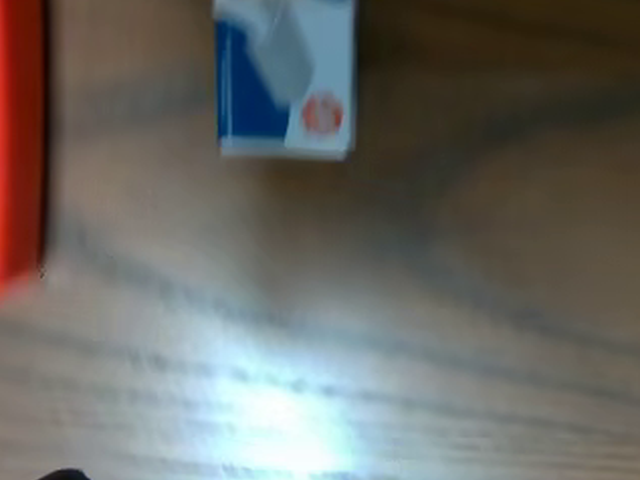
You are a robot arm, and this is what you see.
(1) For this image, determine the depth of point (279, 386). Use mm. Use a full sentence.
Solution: The camera sees point (279, 386) at a depth of 172 mm.
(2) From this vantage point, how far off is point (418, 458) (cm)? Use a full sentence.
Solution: Relative to the camera, point (418, 458) sits at a depth of 17.1 cm.
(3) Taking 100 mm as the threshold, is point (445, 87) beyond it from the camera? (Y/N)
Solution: Y.
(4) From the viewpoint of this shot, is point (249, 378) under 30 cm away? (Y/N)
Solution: Y.
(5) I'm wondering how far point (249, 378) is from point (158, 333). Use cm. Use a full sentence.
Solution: The distance separating point (158, 333) and point (249, 378) is roughly 2.6 cm.
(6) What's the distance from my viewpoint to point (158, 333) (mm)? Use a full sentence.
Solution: The camera is separated from point (158, 333) by 174 mm.
